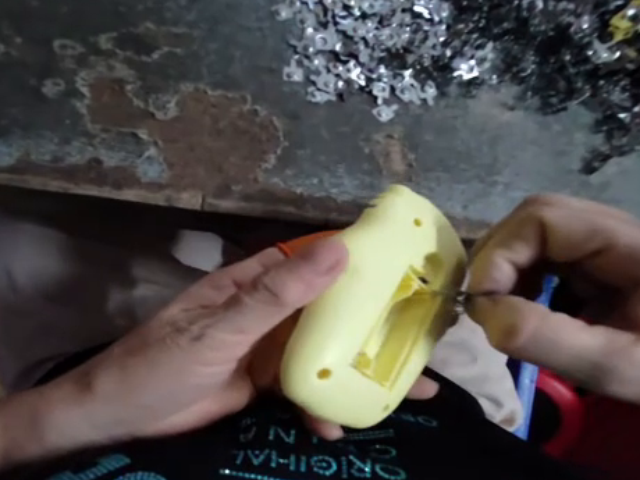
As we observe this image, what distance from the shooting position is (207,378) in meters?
0.142

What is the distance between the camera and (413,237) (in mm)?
167

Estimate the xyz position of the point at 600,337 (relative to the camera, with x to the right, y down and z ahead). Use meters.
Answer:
(0.083, 0.038, 0.131)

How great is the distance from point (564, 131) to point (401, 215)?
15.1 centimetres

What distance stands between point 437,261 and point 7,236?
13.54 inches

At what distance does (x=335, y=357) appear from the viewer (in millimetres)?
133

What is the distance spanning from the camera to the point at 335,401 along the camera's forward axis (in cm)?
13.1

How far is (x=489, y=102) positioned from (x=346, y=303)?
0.604 ft

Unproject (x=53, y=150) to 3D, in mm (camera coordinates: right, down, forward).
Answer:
(-122, -53, 215)

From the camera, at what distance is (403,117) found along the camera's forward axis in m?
0.250

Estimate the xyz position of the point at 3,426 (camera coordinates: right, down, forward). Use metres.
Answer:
(-0.112, 0.086, 0.140)

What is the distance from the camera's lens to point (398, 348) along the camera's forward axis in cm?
15.9

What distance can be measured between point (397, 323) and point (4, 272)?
0.320 meters

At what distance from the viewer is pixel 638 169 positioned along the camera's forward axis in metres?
0.266

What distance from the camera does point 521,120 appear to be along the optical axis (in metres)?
0.261

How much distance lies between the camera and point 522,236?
157mm

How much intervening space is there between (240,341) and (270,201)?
0.360 ft
